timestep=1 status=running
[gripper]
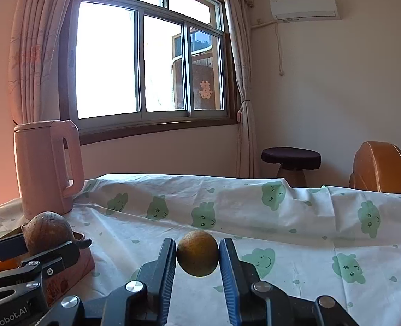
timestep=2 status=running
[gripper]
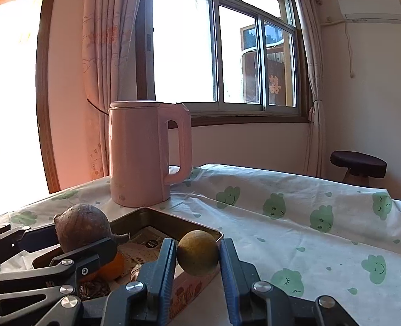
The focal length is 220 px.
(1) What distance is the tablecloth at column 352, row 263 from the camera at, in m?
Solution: 0.22m
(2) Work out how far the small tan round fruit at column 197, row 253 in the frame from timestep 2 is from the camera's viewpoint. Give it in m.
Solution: 0.11m
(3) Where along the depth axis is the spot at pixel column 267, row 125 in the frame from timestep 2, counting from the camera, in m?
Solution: 1.77m
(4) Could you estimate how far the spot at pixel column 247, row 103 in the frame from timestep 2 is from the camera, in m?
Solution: 1.71m
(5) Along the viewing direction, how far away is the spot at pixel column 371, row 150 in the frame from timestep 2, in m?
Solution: 1.83m
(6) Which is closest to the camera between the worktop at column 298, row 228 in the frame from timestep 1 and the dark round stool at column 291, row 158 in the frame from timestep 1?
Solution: the worktop
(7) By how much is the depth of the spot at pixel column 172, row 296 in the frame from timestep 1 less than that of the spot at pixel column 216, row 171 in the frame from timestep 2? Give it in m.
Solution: 0.28m
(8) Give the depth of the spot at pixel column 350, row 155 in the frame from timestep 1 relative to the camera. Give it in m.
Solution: 1.94m
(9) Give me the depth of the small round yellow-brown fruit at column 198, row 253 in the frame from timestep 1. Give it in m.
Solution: 0.11m
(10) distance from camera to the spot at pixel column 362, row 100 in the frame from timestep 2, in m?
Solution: 1.82m
